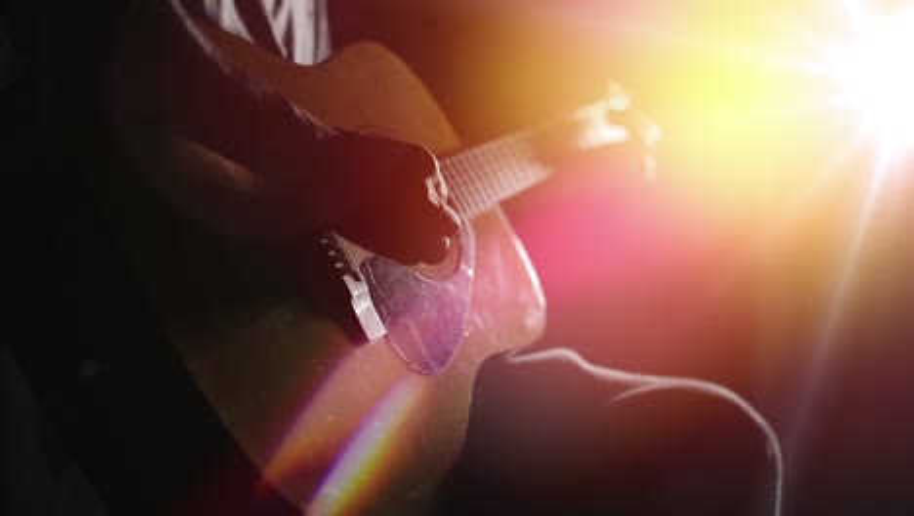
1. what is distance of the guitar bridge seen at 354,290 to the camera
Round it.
138 cm
